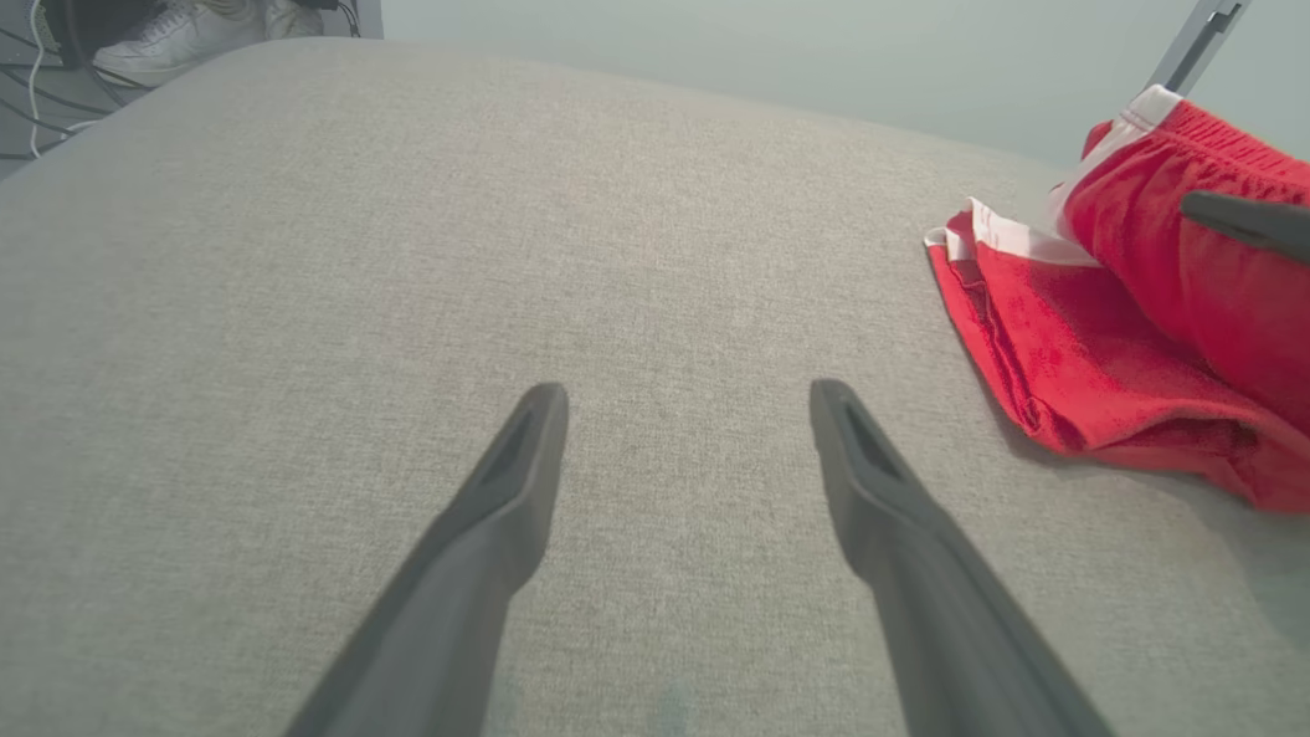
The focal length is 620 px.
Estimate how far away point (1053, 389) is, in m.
0.243
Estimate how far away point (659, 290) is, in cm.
26.3
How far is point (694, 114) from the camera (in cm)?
42.7
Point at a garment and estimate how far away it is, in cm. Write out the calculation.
Position in the image: (1097, 366)
Opposite edges: (1123, 468), (1218, 119)
Size in pixels = √((1218 − 1123)² + (468 − 119)²) = 362 px
Real size ≈ 14.0 cm
Depth = focal length × real size / size in pixels = 620 × 14.0 / 362 = 24.0 cm
